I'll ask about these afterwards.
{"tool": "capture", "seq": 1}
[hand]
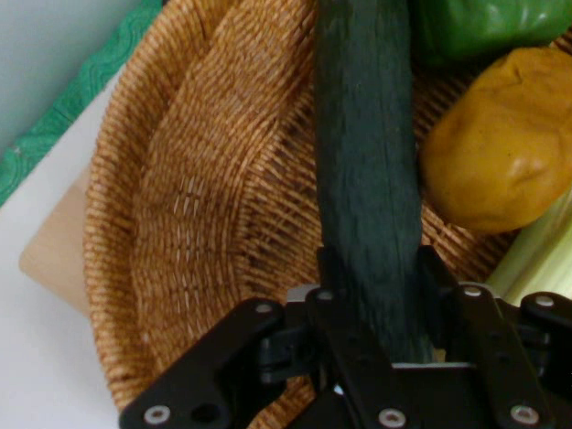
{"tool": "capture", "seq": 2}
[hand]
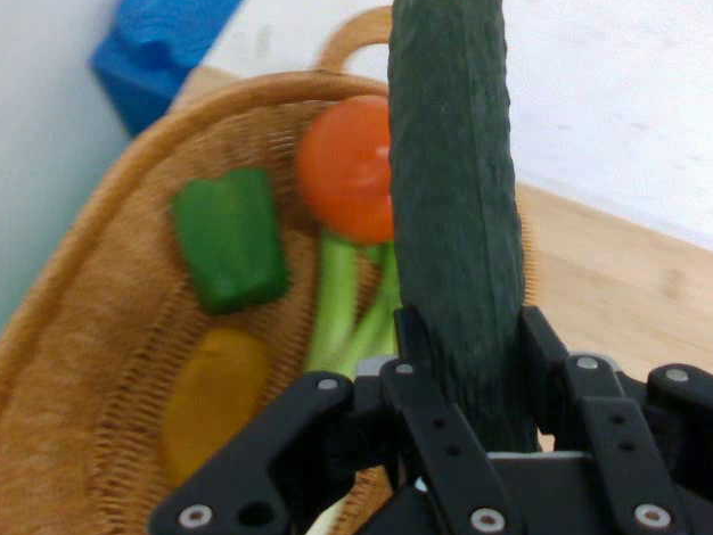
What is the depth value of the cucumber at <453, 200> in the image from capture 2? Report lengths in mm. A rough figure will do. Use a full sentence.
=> The cucumber at <453, 200> in the image from capture 2 appears at a camera distance of 188 mm.
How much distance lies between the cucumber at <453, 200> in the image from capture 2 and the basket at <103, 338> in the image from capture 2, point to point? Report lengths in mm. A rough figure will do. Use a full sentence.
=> In the real scene, the cucumber at <453, 200> in the image from capture 2 and the basket at <103, 338> in the image from capture 2 are separated by 315 mm, point to point.
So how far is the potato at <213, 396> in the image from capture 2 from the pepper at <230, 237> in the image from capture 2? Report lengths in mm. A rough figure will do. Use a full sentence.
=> The 3D distance between the potato at <213, 396> in the image from capture 2 and the pepper at <230, 237> in the image from capture 2 comes to 100 mm.
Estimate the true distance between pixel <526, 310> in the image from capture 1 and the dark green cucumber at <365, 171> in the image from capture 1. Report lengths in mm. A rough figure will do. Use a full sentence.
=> The actual distance between pixel <526, 310> in the image from capture 1 and the dark green cucumber at <365, 171> in the image from capture 1 is close to 73 mm.
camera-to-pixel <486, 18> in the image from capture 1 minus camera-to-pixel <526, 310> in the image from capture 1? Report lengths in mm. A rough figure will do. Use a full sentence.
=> From the camera, pixel <486, 18> in the image from capture 1 is more distant than pixel <526, 310> in the image from capture 1 by 60 mm.
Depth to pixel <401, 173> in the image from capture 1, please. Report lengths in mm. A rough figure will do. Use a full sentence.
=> The camera is separated from pixel <401, 173> in the image from capture 1 by 201 mm.
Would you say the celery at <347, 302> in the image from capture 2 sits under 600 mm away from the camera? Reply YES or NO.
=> YES
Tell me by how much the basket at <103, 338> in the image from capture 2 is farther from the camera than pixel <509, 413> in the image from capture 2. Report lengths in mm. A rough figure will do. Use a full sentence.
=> The distance from the camera to the basket at <103, 338> in the image from capture 2 exceeds that to pixel <509, 413> in the image from capture 2 by 255 mm.
